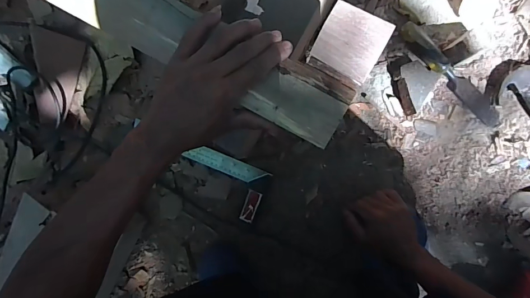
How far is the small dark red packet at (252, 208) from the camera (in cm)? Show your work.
Endpoints: (256, 191), (244, 221)
True size: about 6.5 cm
Apparent size = sqrt((256 - 244)^2 + (221 - 191)^2) = 32 px
Focal length: about 320 px
Depth = focal length * true size / apparent size = 320 * 6.5 / 32 = 65.0 cm
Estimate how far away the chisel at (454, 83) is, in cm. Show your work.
Endpoints: (402, 25), (496, 126)
True size: about 25.1 cm
Apparent size = sqrt((496 - 402)^2 + (126 - 25)^2) = 138 px
Depth = focal length * true size / apparent size = 320 * 25.1 / 138 = 58.2 cm
